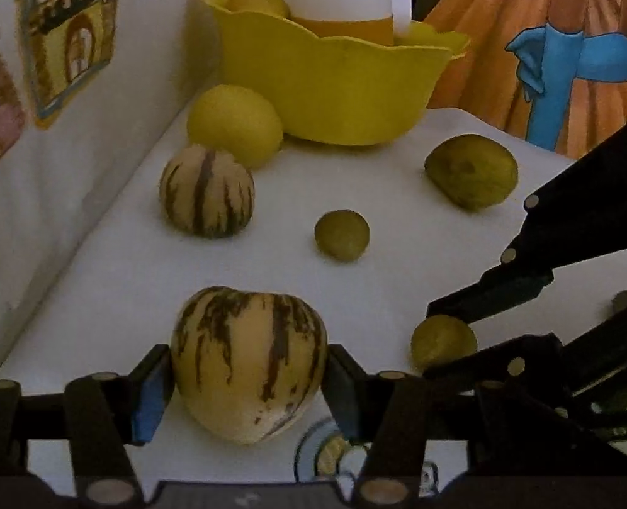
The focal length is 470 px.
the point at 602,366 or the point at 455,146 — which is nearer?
the point at 602,366

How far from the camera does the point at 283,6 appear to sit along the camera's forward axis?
31.9 centimetres

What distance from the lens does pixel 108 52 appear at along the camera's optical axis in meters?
0.189

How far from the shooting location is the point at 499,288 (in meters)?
0.186

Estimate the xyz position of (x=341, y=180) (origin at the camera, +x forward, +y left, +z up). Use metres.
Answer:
(0.322, -0.020, 0.051)

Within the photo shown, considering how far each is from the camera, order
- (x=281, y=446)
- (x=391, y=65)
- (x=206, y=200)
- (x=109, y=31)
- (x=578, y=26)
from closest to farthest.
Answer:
(x=281, y=446) → (x=109, y=31) → (x=206, y=200) → (x=391, y=65) → (x=578, y=26)

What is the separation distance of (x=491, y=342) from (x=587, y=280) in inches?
4.88

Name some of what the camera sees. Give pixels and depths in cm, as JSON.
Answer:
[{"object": "striped melon", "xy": [248, 364], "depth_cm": 13.2}]

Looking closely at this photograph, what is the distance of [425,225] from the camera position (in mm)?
299

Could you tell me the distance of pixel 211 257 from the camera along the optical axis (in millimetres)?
232

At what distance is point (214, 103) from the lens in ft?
0.906

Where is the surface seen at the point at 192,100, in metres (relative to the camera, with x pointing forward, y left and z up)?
(0.374, 0.101, 0.132)

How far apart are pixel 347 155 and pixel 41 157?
24.4 cm

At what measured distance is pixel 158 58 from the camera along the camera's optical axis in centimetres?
26.6

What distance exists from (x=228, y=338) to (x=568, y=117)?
774mm

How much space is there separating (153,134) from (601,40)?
72.2 cm

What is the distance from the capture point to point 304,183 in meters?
0.309

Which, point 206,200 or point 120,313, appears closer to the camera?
point 120,313
